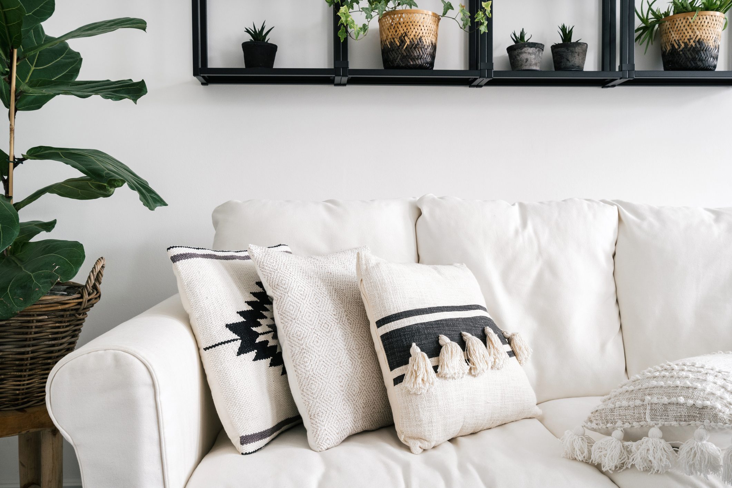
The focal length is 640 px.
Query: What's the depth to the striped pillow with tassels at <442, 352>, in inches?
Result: 51.8in
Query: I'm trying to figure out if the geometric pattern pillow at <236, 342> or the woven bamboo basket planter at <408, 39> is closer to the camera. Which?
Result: the geometric pattern pillow
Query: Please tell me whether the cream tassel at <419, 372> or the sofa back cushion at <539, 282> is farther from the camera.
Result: the sofa back cushion
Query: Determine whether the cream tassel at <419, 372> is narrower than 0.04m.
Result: no
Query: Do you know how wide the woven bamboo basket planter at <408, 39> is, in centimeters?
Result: 17.3cm
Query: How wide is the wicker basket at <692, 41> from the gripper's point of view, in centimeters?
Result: 20.7cm
